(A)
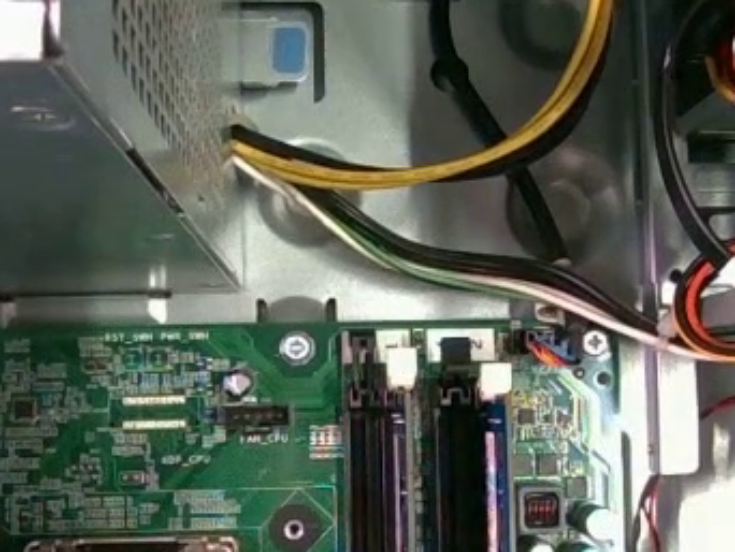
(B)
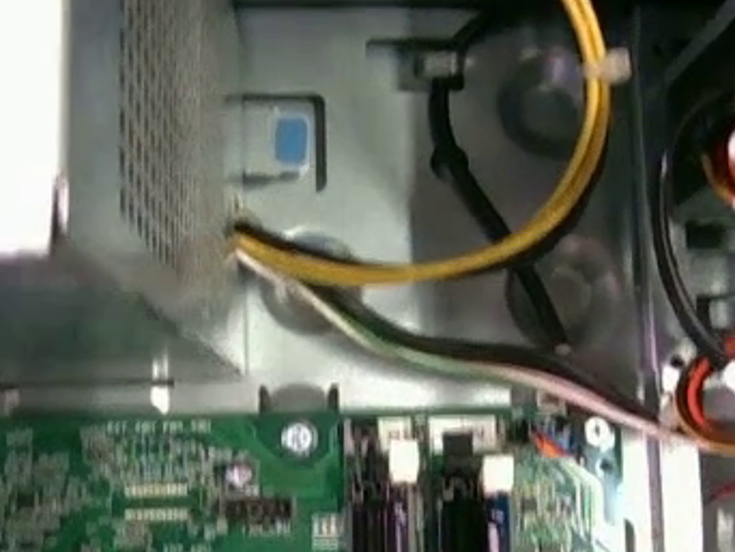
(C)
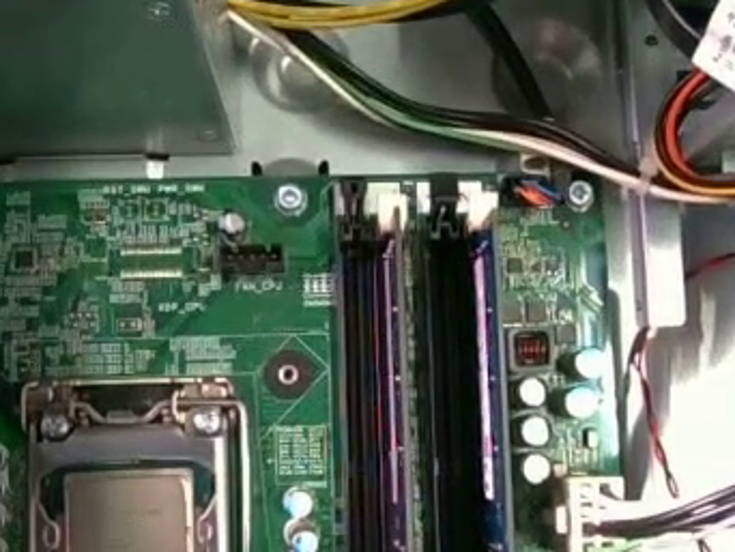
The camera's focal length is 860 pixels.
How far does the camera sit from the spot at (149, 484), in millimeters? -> 195
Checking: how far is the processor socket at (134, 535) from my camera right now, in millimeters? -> 192
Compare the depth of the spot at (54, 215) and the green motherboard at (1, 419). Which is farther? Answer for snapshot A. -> green motherboard at (1, 419)
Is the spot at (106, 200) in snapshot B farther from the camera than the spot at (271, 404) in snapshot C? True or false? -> false
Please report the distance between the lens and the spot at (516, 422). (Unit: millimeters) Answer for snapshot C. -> 198
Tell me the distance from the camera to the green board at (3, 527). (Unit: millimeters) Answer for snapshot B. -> 196
